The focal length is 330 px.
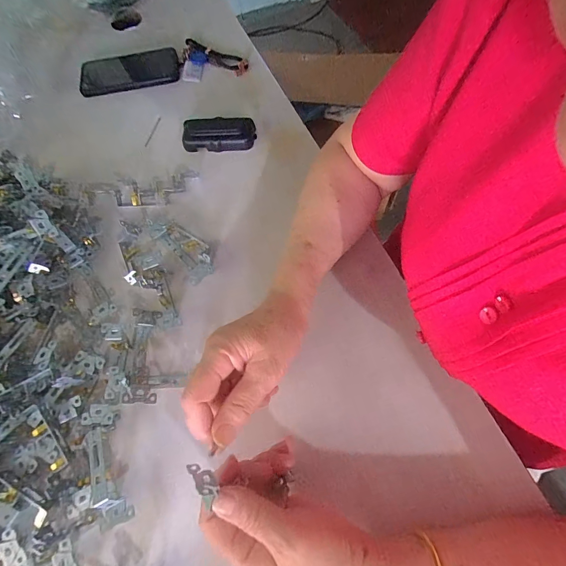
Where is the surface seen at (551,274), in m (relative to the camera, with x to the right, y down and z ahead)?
(0.163, -0.005, 0.198)

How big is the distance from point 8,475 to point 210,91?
0.586 metres

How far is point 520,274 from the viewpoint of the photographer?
21.4 centimetres

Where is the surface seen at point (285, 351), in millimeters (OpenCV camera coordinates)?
(2, 57, 278)

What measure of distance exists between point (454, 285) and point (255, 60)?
550 mm

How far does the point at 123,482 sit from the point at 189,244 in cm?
27.1

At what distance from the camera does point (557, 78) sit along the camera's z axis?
0.573ft

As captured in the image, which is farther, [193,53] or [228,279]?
[193,53]

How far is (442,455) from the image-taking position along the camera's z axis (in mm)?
330

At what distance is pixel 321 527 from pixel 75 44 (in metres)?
0.832

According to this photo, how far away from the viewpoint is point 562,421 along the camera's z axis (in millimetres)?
210

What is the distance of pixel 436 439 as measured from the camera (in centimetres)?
33.5

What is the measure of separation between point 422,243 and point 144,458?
0.348 metres

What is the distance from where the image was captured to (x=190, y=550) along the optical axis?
31.7cm

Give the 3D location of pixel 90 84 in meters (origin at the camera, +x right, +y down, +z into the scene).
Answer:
(-0.357, -0.368, 0.615)

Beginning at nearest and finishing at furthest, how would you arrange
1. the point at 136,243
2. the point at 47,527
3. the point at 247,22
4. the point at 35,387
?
the point at 47,527, the point at 35,387, the point at 136,243, the point at 247,22

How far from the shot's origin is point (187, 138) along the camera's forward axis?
0.496 metres

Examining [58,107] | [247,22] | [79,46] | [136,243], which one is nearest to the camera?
[136,243]

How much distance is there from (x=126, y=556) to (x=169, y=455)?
8.9 centimetres

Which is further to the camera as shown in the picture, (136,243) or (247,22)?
(247,22)

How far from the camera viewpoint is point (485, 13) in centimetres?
19.4

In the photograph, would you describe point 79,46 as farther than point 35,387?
Yes

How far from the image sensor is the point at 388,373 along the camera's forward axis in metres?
0.365
